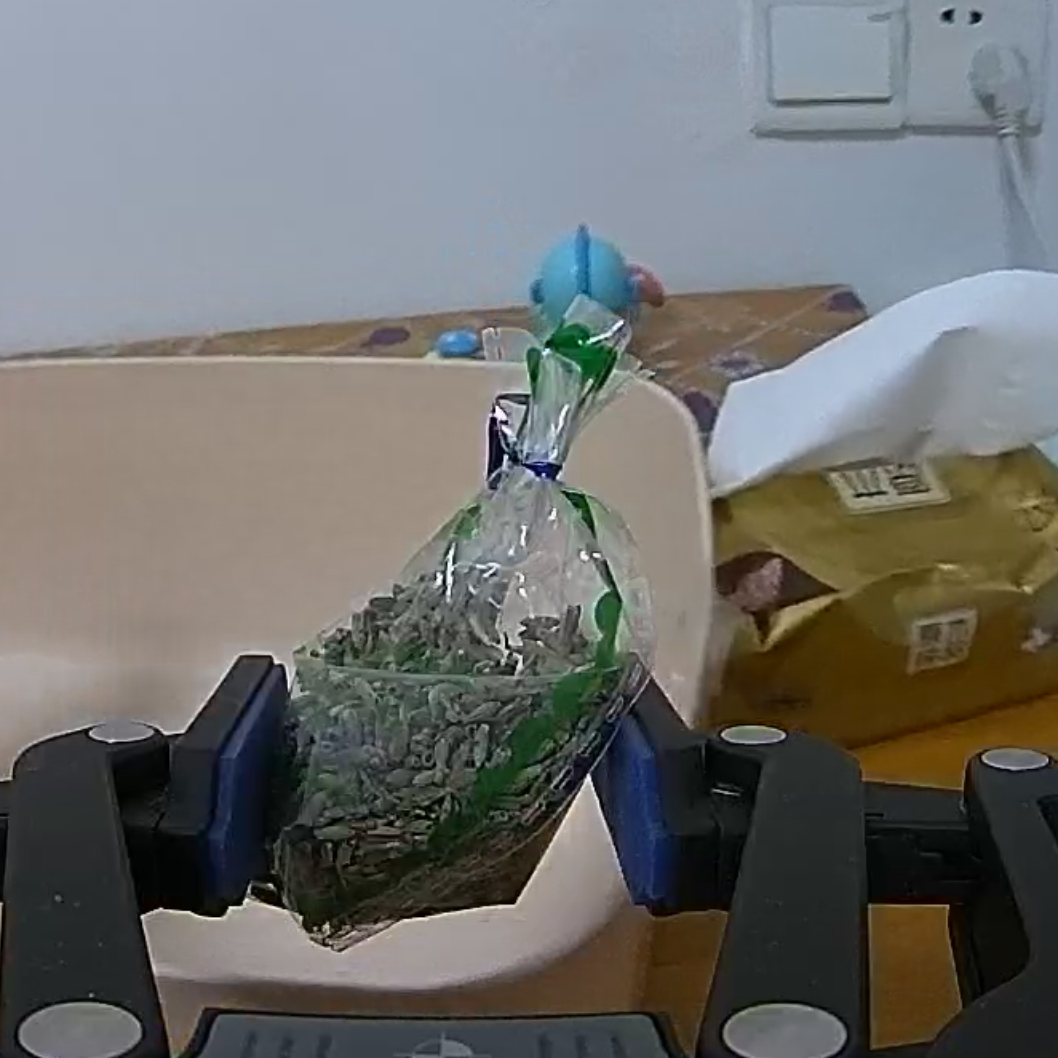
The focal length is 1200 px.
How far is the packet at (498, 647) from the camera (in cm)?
12.7
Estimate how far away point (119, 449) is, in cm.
37.0
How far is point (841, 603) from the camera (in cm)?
30.9
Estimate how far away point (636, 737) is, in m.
0.110
